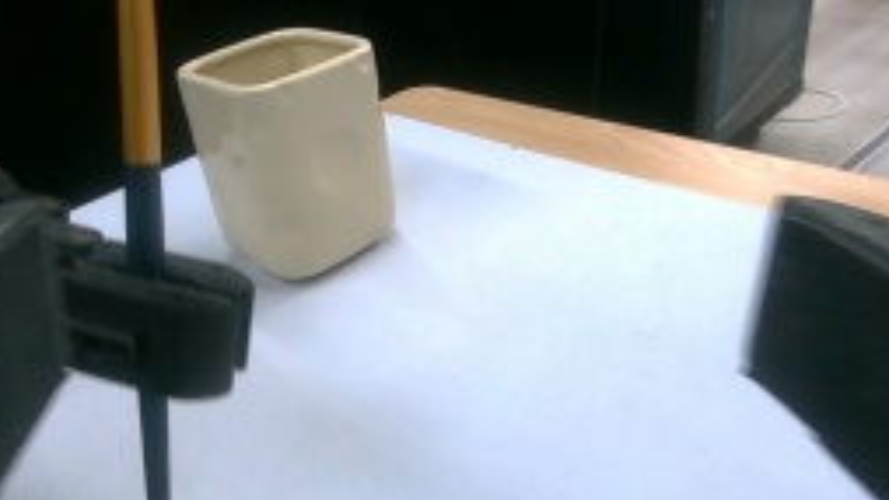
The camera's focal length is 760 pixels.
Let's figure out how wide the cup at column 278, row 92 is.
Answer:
9.3 cm
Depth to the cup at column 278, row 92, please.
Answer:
33.7 cm
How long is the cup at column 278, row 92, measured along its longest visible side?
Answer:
13.2 cm
